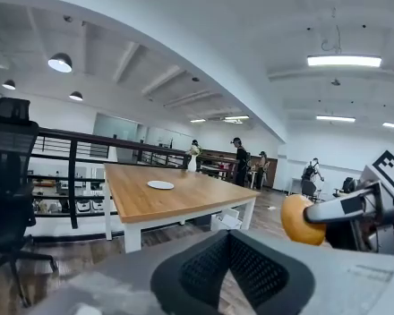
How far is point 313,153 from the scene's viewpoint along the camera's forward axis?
4193 millimetres

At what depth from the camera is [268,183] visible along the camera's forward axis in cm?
530.4

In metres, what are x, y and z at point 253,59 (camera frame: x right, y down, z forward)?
(1.252, -2.383, 2.639)

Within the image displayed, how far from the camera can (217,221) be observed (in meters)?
1.616

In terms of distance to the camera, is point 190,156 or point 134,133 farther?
point 134,133

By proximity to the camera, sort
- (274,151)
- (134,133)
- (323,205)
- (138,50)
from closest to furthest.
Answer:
(323,205) < (138,50) < (274,151) < (134,133)

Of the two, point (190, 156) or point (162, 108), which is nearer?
point (190, 156)

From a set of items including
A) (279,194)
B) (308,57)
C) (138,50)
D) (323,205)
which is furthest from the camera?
(279,194)

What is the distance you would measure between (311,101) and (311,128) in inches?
54.60

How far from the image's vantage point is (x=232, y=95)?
2294 millimetres

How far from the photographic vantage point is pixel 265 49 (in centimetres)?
238.6

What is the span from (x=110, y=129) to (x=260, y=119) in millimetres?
6524

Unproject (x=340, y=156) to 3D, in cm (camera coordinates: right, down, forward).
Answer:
(542.8, -6.3, 342.7)

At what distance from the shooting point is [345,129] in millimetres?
3360

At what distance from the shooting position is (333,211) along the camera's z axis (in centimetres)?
11.2

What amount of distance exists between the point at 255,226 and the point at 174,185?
1.907 meters

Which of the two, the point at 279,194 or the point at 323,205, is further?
the point at 279,194

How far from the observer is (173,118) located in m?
7.122

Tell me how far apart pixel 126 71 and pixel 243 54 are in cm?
477.6

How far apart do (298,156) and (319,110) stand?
6.668ft

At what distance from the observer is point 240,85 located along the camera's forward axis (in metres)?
2.425

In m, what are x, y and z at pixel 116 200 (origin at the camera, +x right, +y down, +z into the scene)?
(-0.323, 0.168, 0.498)

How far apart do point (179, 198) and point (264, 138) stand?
19.265 ft
